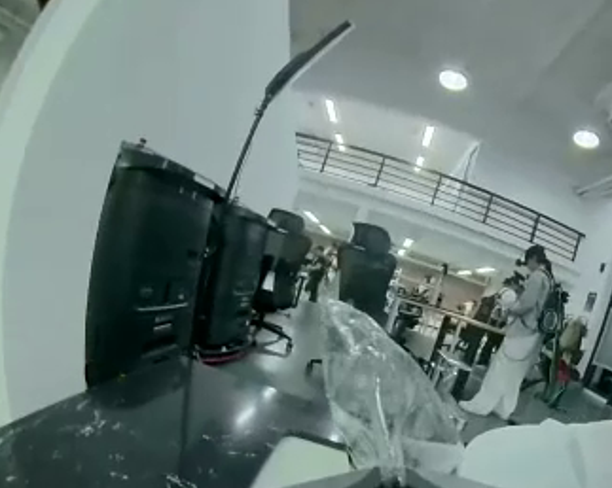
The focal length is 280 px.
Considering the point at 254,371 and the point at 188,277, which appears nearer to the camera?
the point at 188,277

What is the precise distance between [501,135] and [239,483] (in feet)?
23.632

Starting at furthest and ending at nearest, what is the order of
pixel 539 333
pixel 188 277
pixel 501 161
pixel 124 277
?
pixel 501 161 > pixel 539 333 > pixel 188 277 > pixel 124 277

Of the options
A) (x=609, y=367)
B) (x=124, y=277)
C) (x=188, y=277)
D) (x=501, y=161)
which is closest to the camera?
(x=124, y=277)

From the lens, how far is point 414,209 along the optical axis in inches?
230.98

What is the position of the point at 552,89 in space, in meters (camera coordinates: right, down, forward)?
(3.936, -3.061, 3.802)

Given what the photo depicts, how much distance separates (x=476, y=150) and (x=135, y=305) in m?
7.095

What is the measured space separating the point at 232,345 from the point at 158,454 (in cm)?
173.9

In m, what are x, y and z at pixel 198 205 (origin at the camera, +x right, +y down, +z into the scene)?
(-0.455, -0.172, 1.270)

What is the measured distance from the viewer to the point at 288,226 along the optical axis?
93.23 inches

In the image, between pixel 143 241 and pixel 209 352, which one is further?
pixel 209 352

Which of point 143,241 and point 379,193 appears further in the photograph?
point 379,193

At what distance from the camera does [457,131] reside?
599.5 centimetres

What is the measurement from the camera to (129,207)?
38.39 inches

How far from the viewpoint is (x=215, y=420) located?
1.214ft

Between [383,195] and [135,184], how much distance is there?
5.562 m

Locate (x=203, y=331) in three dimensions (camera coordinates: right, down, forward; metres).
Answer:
(-0.627, 0.495, 1.682)

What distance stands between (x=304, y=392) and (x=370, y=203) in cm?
504.5

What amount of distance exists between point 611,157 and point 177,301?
7361mm

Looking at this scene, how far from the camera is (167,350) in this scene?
1188mm

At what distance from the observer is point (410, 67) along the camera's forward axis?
5198 mm

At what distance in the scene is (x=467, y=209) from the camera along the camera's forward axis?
568.4cm

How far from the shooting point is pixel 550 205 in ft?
17.104
